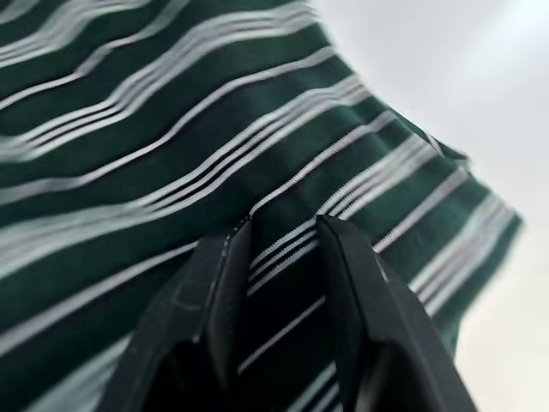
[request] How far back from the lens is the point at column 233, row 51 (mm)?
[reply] 107 millimetres
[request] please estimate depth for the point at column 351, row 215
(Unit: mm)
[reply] 101 millimetres
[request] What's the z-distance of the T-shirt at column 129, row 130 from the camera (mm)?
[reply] 106 millimetres
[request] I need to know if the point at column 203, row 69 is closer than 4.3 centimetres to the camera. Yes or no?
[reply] no
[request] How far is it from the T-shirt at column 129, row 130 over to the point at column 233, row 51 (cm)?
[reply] 5 centimetres
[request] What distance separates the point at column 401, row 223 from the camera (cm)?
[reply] 10 centimetres
